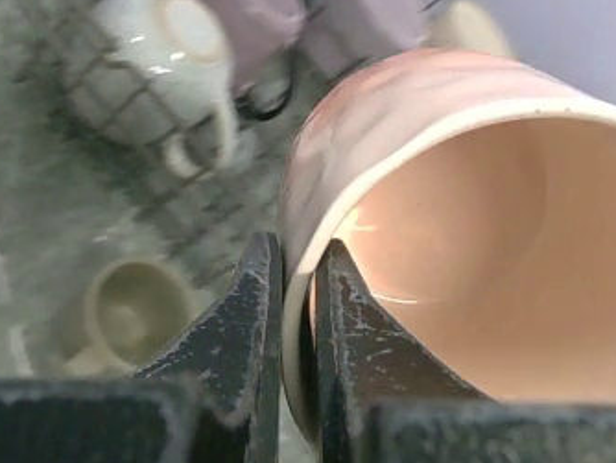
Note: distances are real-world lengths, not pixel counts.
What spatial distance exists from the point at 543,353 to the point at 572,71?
0.71m

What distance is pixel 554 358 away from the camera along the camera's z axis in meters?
0.18

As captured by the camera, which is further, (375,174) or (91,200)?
(91,200)

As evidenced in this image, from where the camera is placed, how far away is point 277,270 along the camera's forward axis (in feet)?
0.40

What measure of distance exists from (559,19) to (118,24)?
0.59 metres

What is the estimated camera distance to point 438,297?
21.1cm

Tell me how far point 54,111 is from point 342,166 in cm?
38.7

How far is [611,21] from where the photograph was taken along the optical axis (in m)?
0.78

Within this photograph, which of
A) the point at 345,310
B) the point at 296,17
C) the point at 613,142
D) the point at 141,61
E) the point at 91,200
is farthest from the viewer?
the point at 296,17

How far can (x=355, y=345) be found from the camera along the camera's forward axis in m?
0.09

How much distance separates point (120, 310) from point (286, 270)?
326mm

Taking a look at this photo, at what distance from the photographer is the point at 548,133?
183 mm

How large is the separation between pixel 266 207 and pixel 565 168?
38.9 centimetres

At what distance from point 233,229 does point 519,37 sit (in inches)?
19.83

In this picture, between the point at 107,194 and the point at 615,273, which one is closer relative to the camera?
the point at 615,273

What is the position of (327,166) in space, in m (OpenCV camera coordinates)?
(0.004, -0.012, 0.130)

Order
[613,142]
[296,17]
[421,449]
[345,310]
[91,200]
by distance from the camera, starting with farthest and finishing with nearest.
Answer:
[296,17]
[91,200]
[613,142]
[345,310]
[421,449]

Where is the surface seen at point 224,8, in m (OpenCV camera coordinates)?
(-0.058, -0.154, 0.486)

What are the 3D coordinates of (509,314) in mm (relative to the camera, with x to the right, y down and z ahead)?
(55, 22, 200)

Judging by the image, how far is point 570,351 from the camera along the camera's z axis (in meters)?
0.18

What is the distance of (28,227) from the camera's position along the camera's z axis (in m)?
0.42

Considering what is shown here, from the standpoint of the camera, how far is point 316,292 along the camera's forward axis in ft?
0.38

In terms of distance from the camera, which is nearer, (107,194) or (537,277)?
(537,277)
